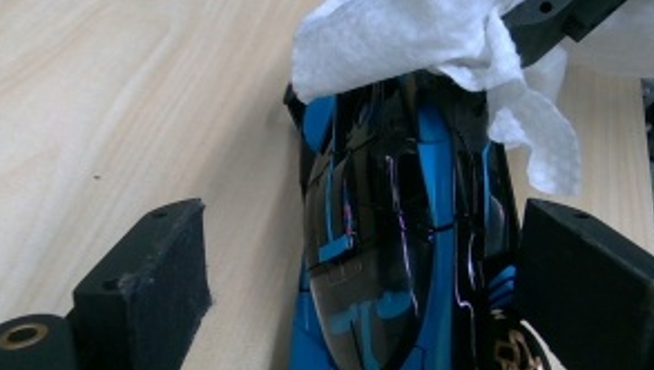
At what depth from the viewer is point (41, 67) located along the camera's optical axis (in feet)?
0.57

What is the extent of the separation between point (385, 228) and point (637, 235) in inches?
6.63

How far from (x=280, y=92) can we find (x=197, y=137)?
4.0 centimetres

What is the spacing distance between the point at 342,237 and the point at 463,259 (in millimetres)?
29

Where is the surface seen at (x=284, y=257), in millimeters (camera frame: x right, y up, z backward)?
(-14, -24, -162)

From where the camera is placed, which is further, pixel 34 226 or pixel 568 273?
pixel 34 226

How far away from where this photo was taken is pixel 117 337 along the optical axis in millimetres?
64

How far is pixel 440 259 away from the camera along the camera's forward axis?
0.09 meters

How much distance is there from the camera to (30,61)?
0.574ft

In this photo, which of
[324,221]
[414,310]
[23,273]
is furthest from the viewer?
[23,273]

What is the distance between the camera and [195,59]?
19.5 cm

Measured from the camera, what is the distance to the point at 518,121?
122mm

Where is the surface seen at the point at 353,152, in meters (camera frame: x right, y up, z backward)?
(0.007, 0.008, -0.124)

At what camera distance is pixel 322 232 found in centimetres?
11.0

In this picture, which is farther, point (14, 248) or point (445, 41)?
point (14, 248)

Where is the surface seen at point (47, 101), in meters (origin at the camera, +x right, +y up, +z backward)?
(-0.099, 0.030, -0.169)

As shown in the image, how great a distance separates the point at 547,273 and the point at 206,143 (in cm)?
12.8

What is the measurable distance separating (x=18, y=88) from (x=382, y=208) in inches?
5.73

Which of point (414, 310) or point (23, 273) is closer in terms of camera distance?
point (414, 310)

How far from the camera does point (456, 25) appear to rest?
104 mm

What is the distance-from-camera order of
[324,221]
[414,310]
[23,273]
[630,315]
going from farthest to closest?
[23,273]
[324,221]
[414,310]
[630,315]

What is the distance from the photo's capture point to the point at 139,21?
19.8 centimetres

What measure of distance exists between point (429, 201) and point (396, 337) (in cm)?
2.6
